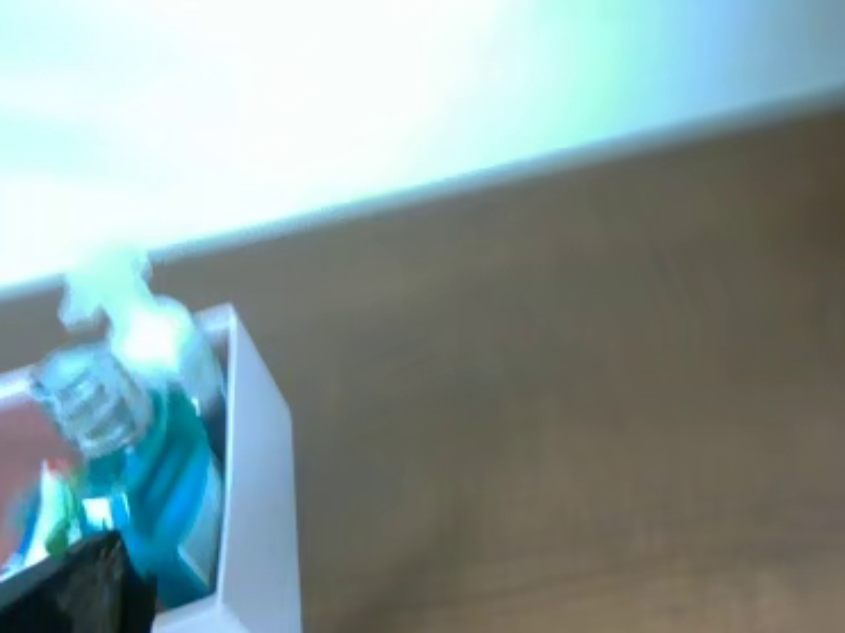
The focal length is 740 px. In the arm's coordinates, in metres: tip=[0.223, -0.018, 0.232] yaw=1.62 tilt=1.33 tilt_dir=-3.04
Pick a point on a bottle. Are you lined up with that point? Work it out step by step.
Bottle: at (146, 483)
Going straight down, the gripper lands: below the picture
Error right in the picture ~ -0.159 m
Error up in the picture ~ 0.124 m
Picture right, in the arm's axes = (cos(yaw), sin(yaw)) = (cos(1.62), sin(1.62)) = (-0.049, 0.999)
Picture up, in the arm's axes = (-sin(yaw), cos(yaw)) = (-0.999, -0.049)
Move = error right * picture right + error up * picture up = -0.159 * (-0.049, 0.999) + 0.124 * (-0.999, -0.049) = (-0.116, -0.165) m
New position = tip + move = (0.223, -0.018) + (-0.116, -0.165) = (0.107, -0.183) m
Distance to move = sqrt((-0.116)**2 + (-0.165)**2) = 0.202 m
Lined up (within 0.02 m)? 0.202 >= 0.02, so no
